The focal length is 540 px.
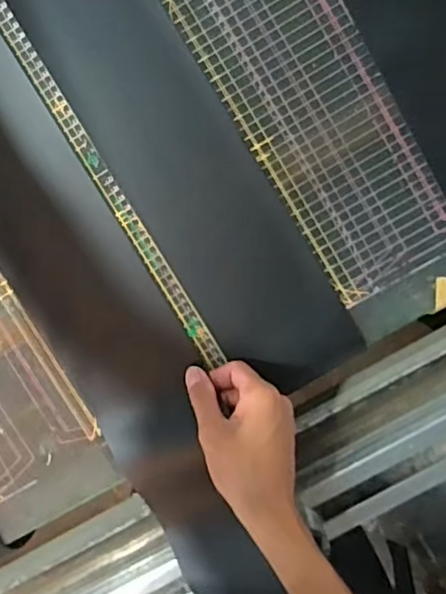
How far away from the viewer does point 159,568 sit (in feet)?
1.868

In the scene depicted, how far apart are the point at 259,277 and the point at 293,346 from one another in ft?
0.235

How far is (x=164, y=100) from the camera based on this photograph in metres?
0.448

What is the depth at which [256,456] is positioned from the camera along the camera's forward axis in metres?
0.464

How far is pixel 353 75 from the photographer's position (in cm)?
46.1

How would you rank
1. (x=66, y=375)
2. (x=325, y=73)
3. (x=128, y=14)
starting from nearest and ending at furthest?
(x=128, y=14)
(x=325, y=73)
(x=66, y=375)

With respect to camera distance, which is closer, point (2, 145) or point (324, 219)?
point (2, 145)

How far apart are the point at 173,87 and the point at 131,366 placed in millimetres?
254

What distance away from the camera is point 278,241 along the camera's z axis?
500mm

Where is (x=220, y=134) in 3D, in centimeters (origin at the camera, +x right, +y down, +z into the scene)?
(-0.3, -14.3, 46.5)

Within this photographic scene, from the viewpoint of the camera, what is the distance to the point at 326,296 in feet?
1.713

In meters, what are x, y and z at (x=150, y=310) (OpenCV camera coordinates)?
(-0.068, 0.009, 0.503)

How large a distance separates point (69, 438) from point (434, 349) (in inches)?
13.51

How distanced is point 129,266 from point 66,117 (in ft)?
0.475

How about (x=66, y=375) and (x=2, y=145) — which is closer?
(x=2, y=145)

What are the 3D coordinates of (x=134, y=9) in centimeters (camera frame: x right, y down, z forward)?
(-7.2, -24.0, 41.3)

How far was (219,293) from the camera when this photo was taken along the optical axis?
0.509 m

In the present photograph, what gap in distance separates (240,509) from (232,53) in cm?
36.0

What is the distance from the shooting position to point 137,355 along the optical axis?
20.20 inches

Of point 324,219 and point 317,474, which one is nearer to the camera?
point 324,219

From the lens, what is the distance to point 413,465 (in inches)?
22.43

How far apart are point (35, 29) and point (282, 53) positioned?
0.214m

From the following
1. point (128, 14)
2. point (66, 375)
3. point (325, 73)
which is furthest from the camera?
point (66, 375)
